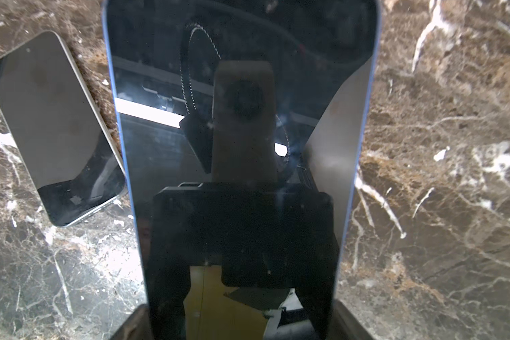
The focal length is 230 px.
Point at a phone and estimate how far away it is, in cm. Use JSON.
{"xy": [53, 118], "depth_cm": 19.0}
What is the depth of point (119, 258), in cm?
18.5
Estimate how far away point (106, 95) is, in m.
0.197
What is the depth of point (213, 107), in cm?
7.2
